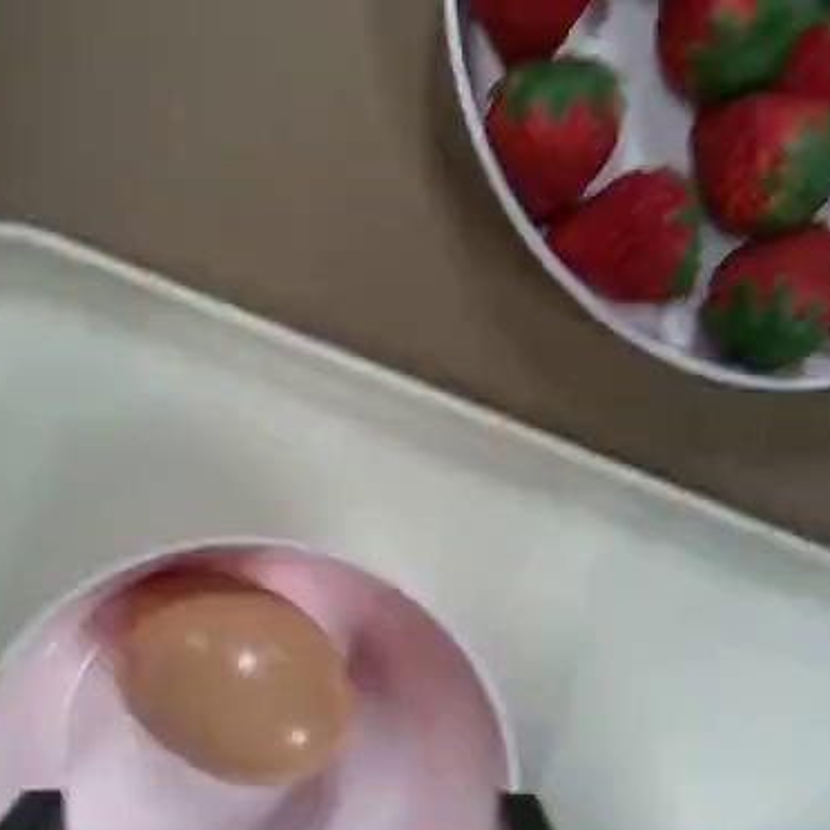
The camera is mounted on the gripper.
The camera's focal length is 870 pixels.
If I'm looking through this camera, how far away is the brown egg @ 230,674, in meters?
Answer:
Roughly 0.167m
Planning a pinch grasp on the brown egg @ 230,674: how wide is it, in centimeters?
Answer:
Roughly 4.9cm
